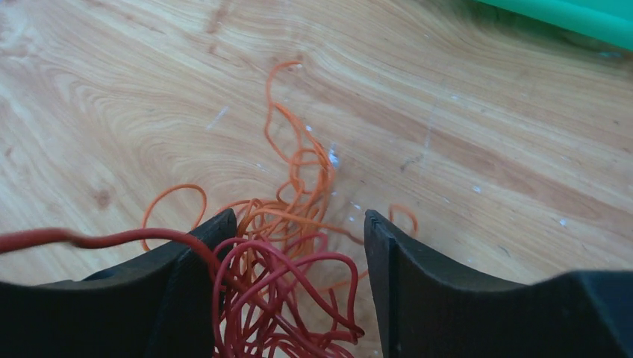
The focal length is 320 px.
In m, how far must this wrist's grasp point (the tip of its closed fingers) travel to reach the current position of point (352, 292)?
0.050

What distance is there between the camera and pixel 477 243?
0.520 feet

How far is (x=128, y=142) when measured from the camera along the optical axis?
0.814ft

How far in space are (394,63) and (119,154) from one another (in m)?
0.214

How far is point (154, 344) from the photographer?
0.073m

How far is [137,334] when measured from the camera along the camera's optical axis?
66 mm

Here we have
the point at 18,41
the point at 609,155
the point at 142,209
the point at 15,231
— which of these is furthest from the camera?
the point at 18,41

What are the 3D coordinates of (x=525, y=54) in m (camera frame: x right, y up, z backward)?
(0.123, 0.071, -0.184)

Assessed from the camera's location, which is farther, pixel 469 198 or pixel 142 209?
pixel 142 209

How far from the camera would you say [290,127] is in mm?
212

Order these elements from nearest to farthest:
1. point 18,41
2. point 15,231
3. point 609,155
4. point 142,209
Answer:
point 609,155
point 142,209
point 15,231
point 18,41

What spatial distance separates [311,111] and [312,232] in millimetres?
80

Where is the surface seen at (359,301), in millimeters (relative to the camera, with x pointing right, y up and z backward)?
(24, -64, -164)

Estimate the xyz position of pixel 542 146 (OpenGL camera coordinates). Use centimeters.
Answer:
(11.9, 1.6, -16.5)

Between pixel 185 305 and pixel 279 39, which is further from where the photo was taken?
pixel 279 39

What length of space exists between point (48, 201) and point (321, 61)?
9.38 inches

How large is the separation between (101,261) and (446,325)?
23.4 cm

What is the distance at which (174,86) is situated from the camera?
25.4cm

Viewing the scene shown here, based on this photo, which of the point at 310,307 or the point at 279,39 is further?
the point at 279,39

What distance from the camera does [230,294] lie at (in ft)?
0.390

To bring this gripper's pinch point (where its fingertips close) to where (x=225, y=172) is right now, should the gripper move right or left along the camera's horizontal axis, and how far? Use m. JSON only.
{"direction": "left", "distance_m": 0.052}

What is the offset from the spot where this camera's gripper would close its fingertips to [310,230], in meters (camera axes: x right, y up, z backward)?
(0.004, -0.011, -0.035)

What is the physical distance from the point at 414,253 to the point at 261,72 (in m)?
0.185

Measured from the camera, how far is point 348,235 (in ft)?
0.582

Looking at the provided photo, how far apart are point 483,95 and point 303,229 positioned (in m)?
0.129

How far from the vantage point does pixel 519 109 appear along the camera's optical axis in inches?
6.88

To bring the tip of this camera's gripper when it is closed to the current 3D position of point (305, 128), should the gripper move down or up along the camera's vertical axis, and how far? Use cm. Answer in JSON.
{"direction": "up", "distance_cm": 5.1}
